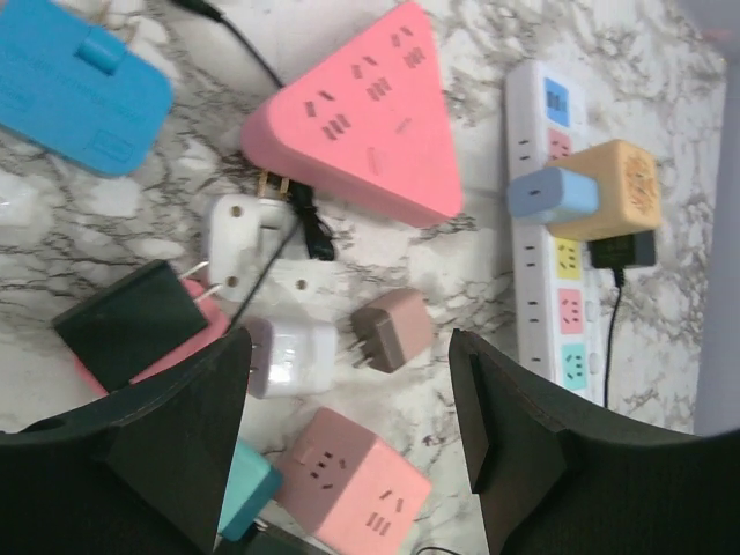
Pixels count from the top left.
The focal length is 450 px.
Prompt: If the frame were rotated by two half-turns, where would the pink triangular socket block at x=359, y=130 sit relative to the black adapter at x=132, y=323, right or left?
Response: right

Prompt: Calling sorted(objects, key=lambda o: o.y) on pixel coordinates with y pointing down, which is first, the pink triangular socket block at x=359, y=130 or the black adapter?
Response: the pink triangular socket block

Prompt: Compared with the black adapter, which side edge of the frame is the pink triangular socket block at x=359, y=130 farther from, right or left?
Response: left

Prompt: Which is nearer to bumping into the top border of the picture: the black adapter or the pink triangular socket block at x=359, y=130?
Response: the pink triangular socket block

